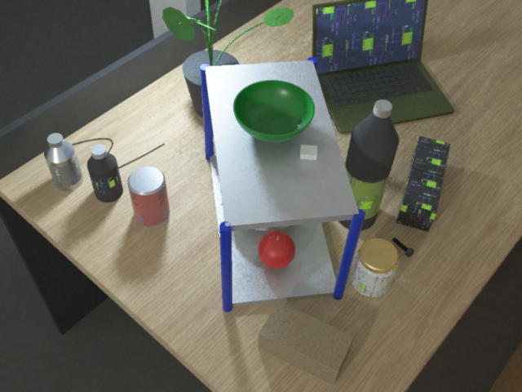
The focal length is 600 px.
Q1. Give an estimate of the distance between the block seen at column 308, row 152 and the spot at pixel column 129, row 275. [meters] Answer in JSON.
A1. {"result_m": 0.43}

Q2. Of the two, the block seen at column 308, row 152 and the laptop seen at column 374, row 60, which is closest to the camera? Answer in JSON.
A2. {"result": "block"}

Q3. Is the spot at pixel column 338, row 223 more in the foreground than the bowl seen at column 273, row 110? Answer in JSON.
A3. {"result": false}

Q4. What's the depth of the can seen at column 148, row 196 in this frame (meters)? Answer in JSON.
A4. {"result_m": 1.17}

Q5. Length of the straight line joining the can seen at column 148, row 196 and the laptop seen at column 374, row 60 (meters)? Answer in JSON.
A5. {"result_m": 0.74}

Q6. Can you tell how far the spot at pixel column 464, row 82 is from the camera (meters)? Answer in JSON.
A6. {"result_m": 1.57}

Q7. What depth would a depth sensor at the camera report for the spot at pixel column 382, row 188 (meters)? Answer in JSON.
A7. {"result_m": 1.16}

